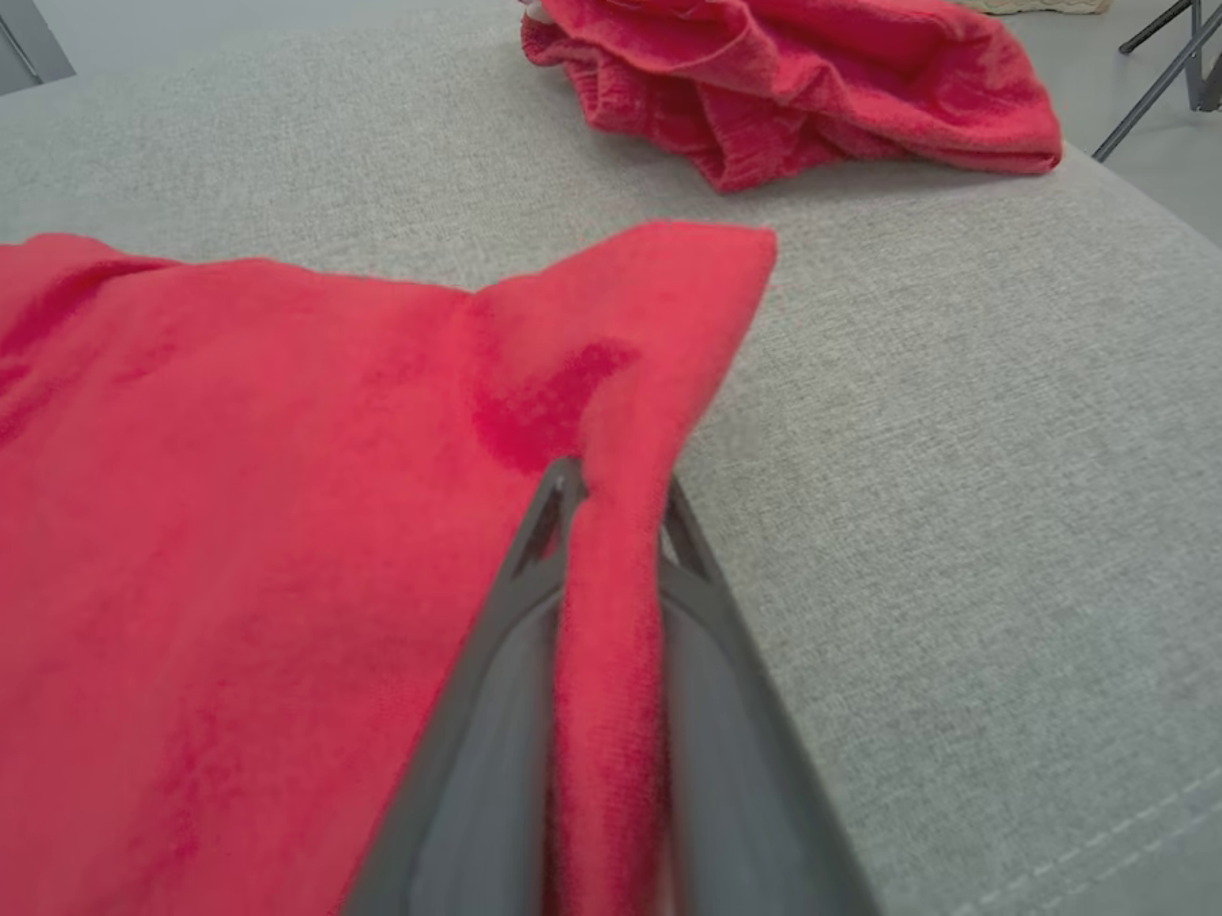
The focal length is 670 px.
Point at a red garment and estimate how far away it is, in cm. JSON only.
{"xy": [739, 53], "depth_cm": 17.1}
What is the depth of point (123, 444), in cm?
13.5
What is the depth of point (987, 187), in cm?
21.4
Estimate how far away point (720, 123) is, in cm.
19.9
